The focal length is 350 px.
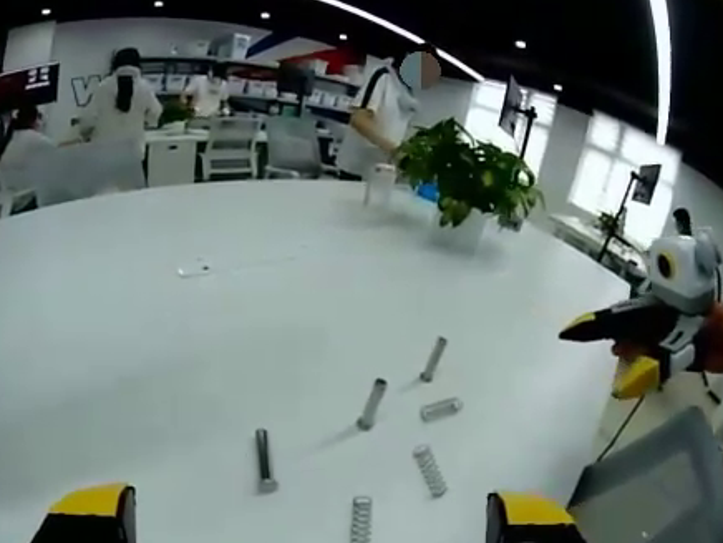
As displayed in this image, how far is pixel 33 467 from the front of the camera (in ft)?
0.52

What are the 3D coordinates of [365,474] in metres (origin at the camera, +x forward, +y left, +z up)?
(0.264, -0.007, -0.171)

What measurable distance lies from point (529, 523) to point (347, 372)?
0.32 metres

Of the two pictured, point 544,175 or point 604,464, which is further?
point 544,175

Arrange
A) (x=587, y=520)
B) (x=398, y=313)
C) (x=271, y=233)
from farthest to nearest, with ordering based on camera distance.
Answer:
(x=271, y=233)
(x=398, y=313)
(x=587, y=520)

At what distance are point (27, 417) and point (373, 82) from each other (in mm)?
1812

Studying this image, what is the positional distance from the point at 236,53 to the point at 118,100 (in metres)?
3.93

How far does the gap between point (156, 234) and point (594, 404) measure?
2.784 feet

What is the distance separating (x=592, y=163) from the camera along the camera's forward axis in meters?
4.53

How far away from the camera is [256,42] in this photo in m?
5.02

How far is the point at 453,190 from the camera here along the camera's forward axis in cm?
83.3

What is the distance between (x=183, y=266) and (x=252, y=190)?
1.949ft

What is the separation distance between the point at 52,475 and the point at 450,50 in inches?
268.66

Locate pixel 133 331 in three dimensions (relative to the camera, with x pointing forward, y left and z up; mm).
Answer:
(352, 272, -63)

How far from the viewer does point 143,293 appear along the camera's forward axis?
1.402 feet

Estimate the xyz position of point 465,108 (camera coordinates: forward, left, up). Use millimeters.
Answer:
(5846, -1959, 3062)

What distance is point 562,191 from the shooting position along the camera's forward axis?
491.3 centimetres

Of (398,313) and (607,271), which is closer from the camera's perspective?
(398,313)

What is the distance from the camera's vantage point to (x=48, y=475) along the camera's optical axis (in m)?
0.16

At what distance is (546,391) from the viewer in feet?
1.45

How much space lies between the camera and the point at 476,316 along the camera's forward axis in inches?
23.48

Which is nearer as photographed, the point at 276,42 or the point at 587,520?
the point at 587,520

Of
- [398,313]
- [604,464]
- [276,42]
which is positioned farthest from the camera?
[276,42]
